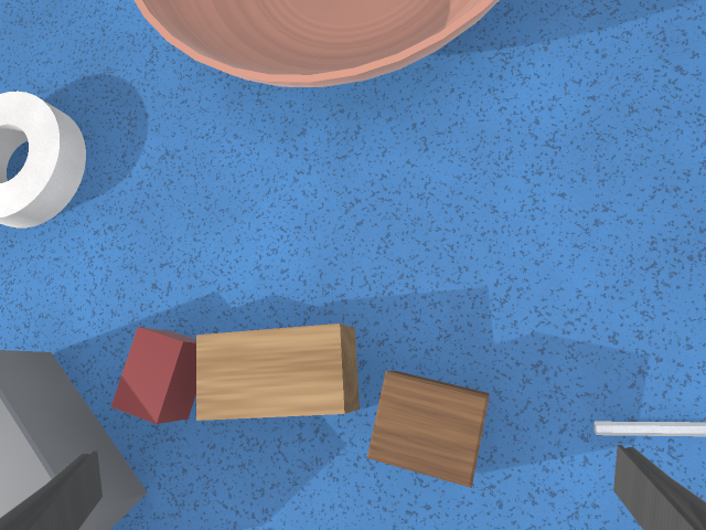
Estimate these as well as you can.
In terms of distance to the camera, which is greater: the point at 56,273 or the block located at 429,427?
I think the point at 56,273.

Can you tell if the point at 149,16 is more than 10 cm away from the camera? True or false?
true

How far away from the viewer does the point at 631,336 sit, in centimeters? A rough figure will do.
Looks like 22 cm.

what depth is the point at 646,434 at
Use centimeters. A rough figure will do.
21 cm, roughly.

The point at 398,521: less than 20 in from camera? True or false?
true

